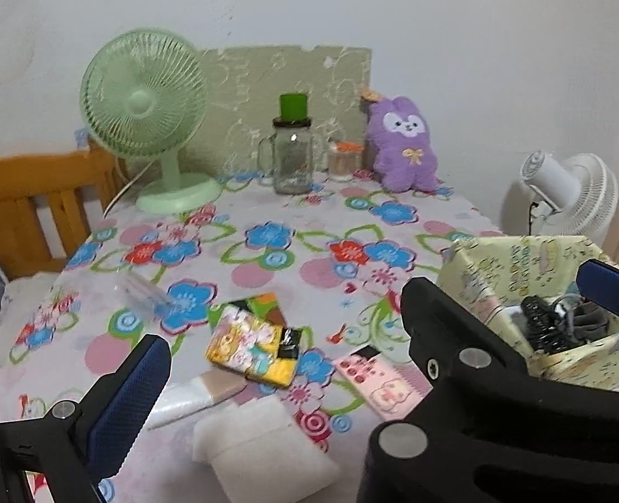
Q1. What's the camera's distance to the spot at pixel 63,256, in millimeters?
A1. 751

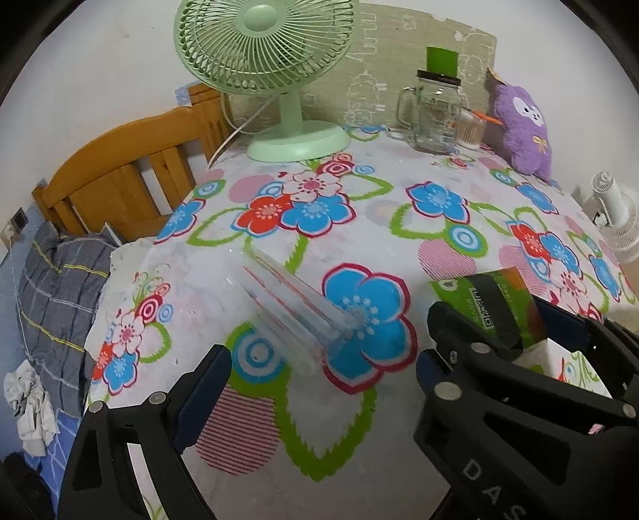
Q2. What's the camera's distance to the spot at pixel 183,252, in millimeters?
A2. 215

